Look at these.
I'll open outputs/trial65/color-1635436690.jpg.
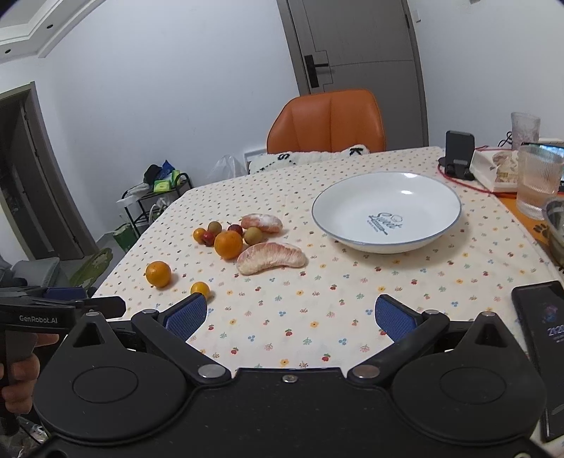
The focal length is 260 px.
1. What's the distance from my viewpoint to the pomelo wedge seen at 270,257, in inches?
Depth: 13.0 inches.
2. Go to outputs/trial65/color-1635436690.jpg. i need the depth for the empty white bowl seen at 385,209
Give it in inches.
I'd say 15.0 inches.
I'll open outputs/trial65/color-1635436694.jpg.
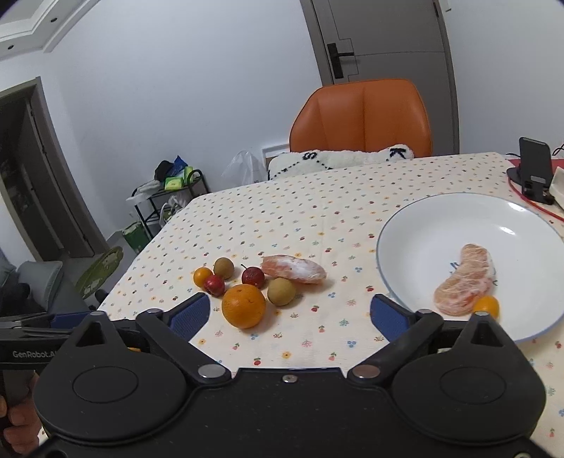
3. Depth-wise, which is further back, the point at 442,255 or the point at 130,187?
The point at 130,187 is deeper.
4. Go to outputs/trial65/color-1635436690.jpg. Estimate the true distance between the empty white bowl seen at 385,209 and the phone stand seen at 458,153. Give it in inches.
roughly 9.3 inches
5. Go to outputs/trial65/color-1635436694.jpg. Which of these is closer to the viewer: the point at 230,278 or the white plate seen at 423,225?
Looks like the white plate seen at 423,225.
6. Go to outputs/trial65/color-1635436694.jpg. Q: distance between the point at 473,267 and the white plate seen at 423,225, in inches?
Just about 3.2 inches.
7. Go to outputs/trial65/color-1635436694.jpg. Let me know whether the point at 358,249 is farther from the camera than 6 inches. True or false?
True
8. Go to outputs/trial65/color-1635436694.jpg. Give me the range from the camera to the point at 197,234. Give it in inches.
Close to 16.9 inches.
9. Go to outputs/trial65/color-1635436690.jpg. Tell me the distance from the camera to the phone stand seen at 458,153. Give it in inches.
Roughly 17.1 inches from the viewpoint.
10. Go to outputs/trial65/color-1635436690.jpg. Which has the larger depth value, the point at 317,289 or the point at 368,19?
The point at 368,19 lies farther out.
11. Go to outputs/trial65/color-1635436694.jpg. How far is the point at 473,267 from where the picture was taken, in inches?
That's 7.6 inches.
